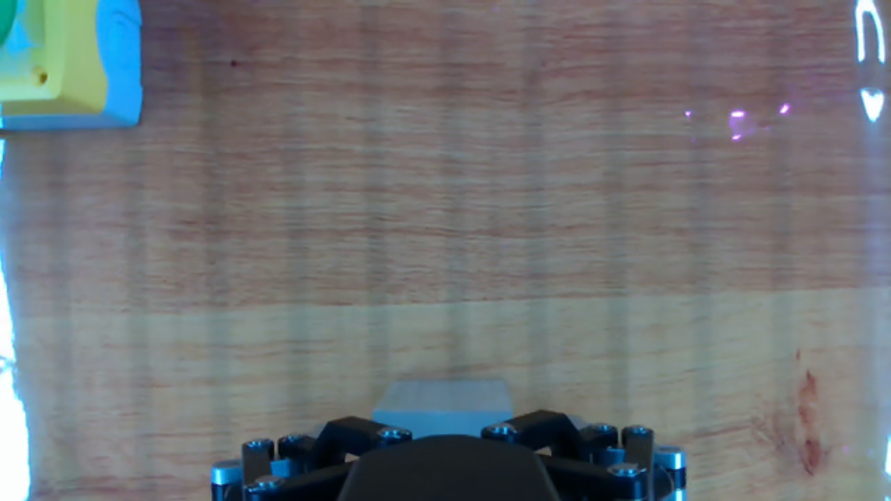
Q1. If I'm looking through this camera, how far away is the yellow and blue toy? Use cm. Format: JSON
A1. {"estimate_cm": 24.9}

